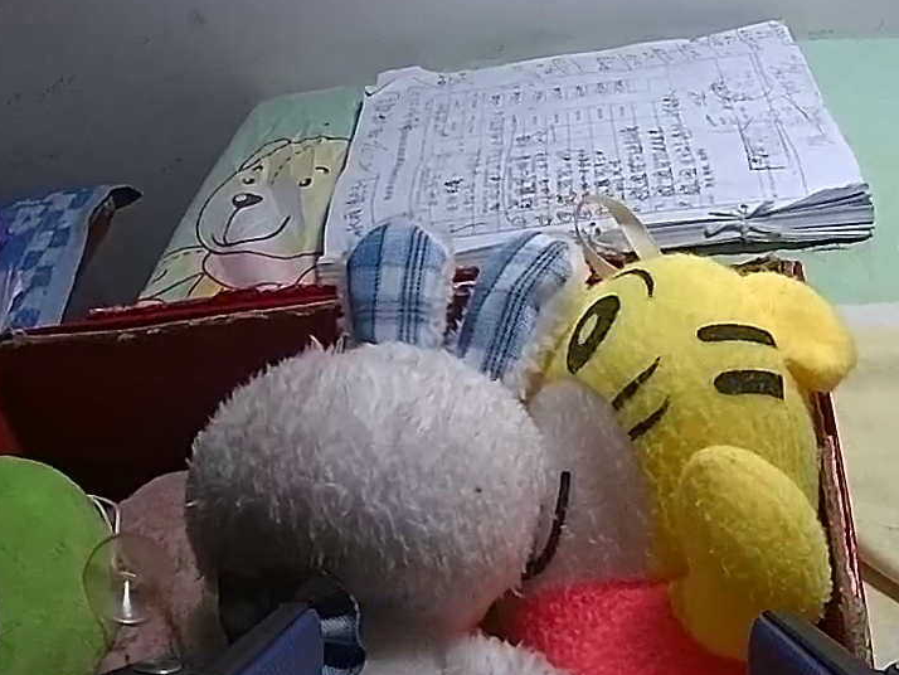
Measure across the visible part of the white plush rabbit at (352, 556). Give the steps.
True span ≈ 7.0 cm
Opposite edges: (201, 558), (531, 555)
Apparent span = √((531 − 201)² + (558 − 555)²) = 330 px
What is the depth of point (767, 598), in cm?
17.7
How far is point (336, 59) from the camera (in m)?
0.64
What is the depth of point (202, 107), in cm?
67.4
